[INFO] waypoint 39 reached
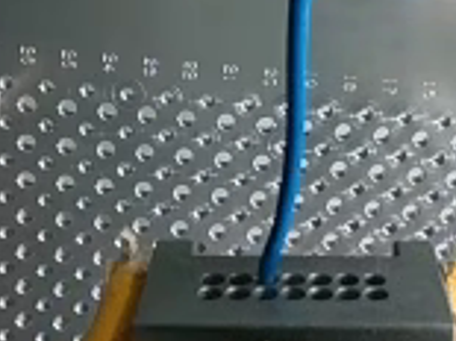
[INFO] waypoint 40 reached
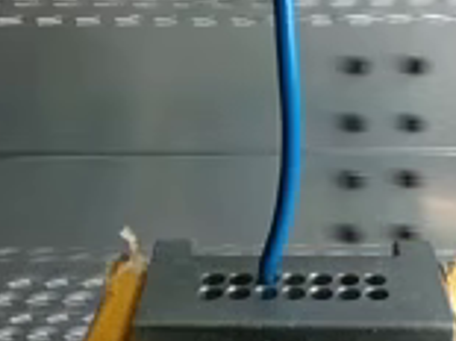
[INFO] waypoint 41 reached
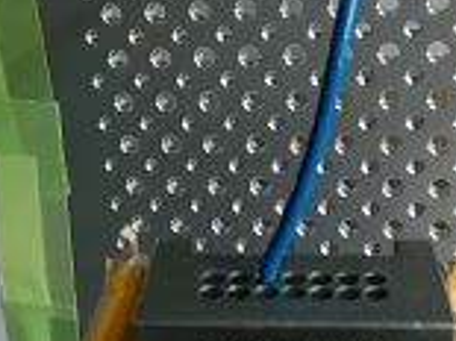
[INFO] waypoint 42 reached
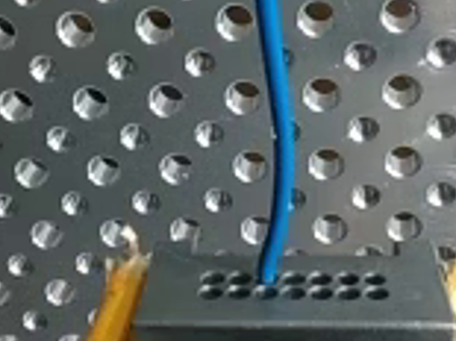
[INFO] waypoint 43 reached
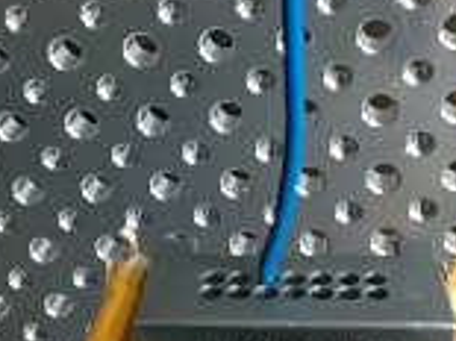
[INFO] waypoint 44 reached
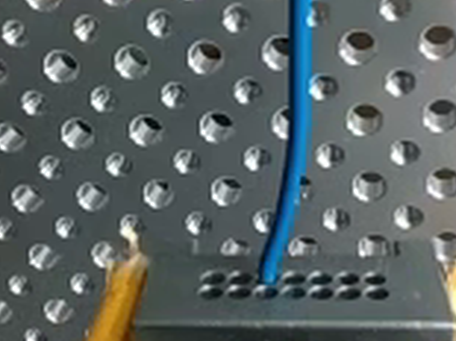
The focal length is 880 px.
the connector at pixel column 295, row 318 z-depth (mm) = 112
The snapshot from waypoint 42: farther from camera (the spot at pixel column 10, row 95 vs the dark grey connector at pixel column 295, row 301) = spot at pixel column 10, row 95
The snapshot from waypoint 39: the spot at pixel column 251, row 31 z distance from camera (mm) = 432
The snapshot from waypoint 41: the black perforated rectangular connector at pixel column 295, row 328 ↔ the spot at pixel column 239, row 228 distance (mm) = 298
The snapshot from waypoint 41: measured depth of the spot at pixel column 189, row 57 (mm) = 386
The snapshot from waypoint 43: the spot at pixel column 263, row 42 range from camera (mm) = 222
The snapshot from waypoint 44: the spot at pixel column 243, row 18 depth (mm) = 227
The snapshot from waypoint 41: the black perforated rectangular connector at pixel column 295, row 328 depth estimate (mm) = 112
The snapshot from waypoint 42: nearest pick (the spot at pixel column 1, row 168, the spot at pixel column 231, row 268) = spot at pixel column 231, row 268
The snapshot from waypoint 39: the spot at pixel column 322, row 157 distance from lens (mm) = 450
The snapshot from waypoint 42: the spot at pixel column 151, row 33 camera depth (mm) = 220
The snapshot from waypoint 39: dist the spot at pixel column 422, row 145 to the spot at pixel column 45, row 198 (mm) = 196
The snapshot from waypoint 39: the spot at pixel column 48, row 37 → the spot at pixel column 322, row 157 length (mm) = 148
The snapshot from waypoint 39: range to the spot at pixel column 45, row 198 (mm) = 466
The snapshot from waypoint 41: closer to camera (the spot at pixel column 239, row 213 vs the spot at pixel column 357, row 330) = spot at pixel column 357, row 330
